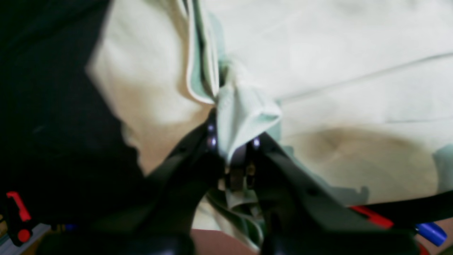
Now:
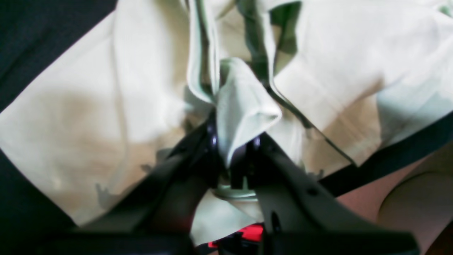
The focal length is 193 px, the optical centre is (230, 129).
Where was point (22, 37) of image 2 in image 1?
out of view
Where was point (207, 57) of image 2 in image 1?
moved
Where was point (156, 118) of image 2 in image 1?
[358, 30]
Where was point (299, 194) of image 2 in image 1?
on the gripper
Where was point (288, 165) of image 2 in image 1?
on the gripper
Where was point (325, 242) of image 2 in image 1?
on the gripper
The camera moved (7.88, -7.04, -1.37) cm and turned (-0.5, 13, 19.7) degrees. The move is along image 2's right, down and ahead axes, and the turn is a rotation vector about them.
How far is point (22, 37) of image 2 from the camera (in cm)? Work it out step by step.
In image 1: out of view, so can't triangulate
Depth: about 11.3 cm
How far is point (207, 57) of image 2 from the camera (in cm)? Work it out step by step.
In image 1: it moved, so can't triangulate
Depth: about 11.4 cm
